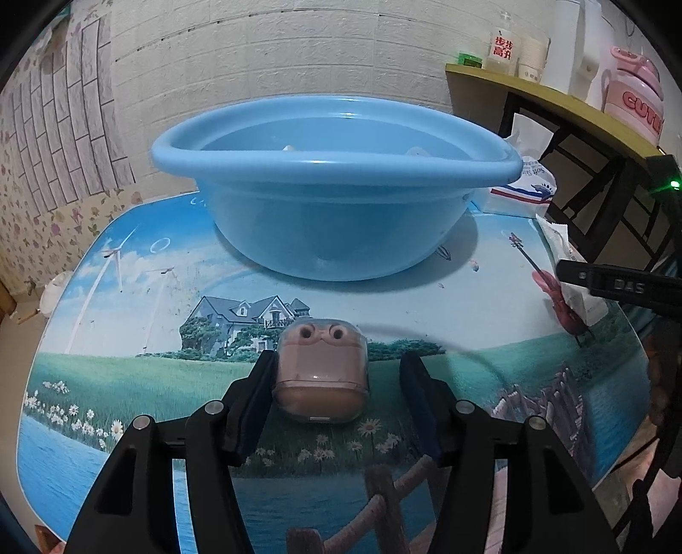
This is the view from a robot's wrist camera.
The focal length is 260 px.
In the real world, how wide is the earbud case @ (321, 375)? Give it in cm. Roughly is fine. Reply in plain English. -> In reality, the earbud case @ (321, 375) is 4 cm wide.
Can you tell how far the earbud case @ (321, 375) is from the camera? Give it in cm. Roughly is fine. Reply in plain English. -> The depth of the earbud case @ (321, 375) is 10 cm.
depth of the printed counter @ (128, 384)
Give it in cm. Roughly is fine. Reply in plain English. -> From the lens, the printed counter @ (128, 384) is about 11 cm away.
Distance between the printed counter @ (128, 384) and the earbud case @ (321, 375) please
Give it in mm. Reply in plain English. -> Taking depth into account, the printed counter @ (128, 384) and the earbud case @ (321, 375) are 118 mm apart.
